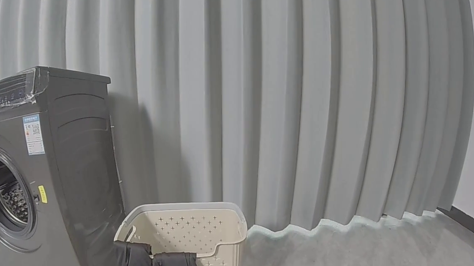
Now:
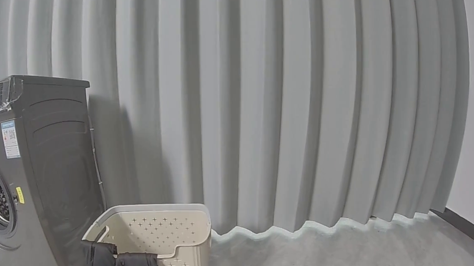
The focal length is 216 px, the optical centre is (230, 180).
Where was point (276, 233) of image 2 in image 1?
[293, 231]
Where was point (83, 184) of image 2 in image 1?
[104, 183]
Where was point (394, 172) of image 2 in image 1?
[405, 171]
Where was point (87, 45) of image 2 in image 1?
[105, 41]
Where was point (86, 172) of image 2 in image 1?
[107, 170]
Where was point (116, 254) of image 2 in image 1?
[152, 254]
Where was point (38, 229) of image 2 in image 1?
[61, 230]
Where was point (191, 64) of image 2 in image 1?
[213, 63]
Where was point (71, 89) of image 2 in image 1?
[93, 84]
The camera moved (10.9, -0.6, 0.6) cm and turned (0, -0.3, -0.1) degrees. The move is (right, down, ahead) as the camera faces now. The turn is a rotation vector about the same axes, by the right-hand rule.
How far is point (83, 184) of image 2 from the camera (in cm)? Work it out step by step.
Same point in image 1: (104, 183)
Lens distortion: too large to triangulate
Estimated depth ≈ 79.0 cm
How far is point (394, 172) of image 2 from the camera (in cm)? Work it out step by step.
Same point in image 1: (405, 171)
Lens distortion: too large to triangulate
Estimated depth ≈ 109.3 cm
